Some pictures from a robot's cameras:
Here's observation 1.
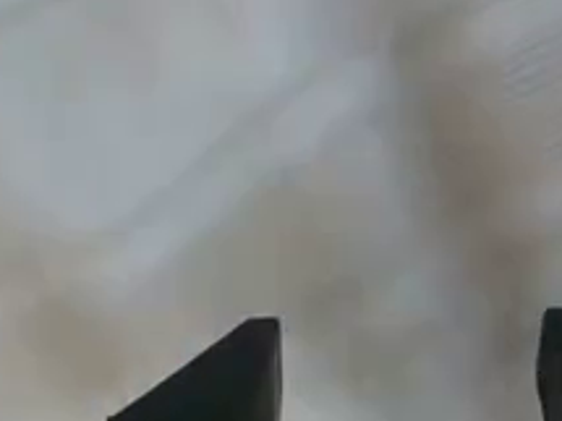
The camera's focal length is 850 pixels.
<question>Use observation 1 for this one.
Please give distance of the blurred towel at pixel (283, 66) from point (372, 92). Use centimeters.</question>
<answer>1.8</answer>
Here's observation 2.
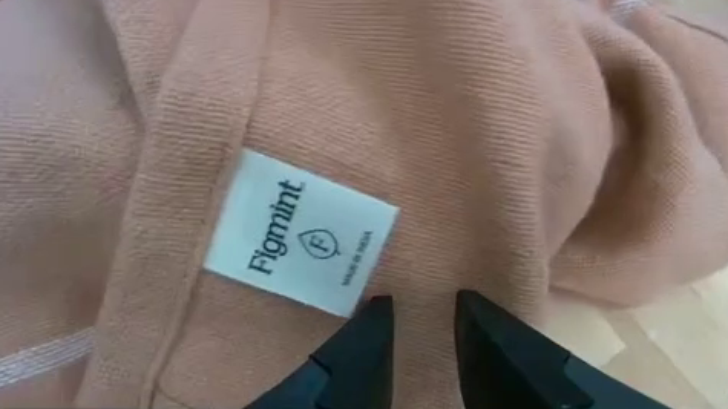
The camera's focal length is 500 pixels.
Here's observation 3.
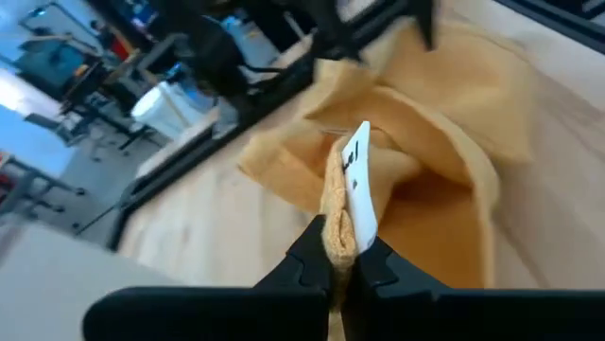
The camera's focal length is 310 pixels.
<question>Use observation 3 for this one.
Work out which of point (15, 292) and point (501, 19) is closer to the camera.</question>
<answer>point (15, 292)</answer>
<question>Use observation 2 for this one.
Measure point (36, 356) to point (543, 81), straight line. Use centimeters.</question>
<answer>13.4</answer>
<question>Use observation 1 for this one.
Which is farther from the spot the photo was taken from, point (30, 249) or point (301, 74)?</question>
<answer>point (30, 249)</answer>
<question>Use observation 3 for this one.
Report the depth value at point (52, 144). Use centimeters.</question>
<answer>400.0</answer>
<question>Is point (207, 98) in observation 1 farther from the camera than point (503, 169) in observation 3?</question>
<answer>Nope.</answer>
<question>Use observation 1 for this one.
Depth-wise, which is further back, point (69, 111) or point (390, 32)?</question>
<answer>point (69, 111)</answer>
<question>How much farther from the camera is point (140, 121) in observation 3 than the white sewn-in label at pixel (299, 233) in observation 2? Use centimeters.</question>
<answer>222.9</answer>
